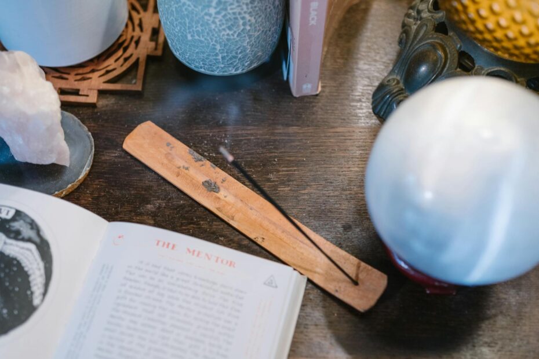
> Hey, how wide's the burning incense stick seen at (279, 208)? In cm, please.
That'd be about 0.3 centimeters.
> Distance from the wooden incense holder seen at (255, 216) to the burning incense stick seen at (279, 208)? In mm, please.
78 millimeters
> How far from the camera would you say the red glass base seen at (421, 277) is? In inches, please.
Approximately 23.5 inches.
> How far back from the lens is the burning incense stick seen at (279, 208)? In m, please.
Roughly 0.554 meters from the viewpoint.
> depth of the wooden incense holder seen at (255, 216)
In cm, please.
It's 62.9 centimeters away.
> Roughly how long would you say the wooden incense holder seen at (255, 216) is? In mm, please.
It comes to about 225 millimeters.
